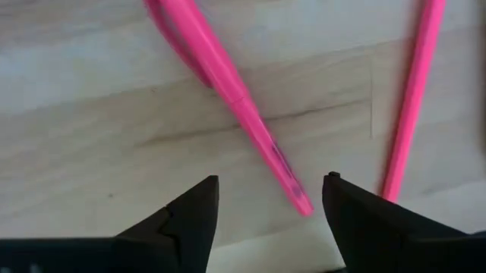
Operator: With a tolerance of 33 millimeters, is the gripper pointed at the thin pink pencil near <410, 114>? (yes/no)
Robot: No
Operator: Please estimate the fingertips' distance from the pink highlighter near <228, 84>. I need it in mm.
Robot: ~46 millimeters
Operator: how far in front of the tool tip is the thin pink pencil near <410, 114>, along the approach
I need it in mm.
Robot: ~20 millimeters
